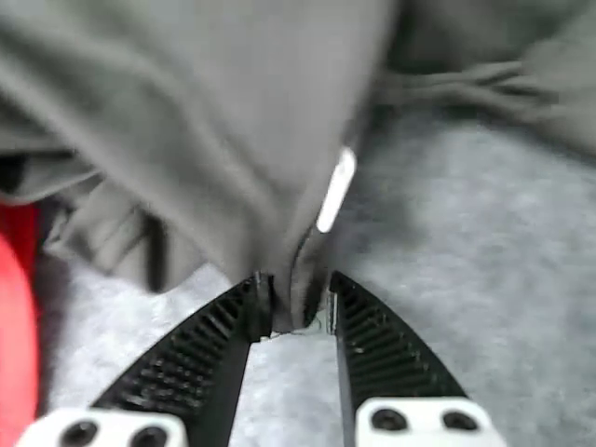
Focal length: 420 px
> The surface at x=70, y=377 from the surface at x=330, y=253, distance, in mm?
about 101 millimeters
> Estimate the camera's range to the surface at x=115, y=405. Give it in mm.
about 78 millimeters
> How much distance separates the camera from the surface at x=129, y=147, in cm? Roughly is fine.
about 13 centimeters
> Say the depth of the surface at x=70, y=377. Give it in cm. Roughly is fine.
about 15 centimeters
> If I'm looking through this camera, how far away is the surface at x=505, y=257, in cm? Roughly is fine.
about 13 centimeters
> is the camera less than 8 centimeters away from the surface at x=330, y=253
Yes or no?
no
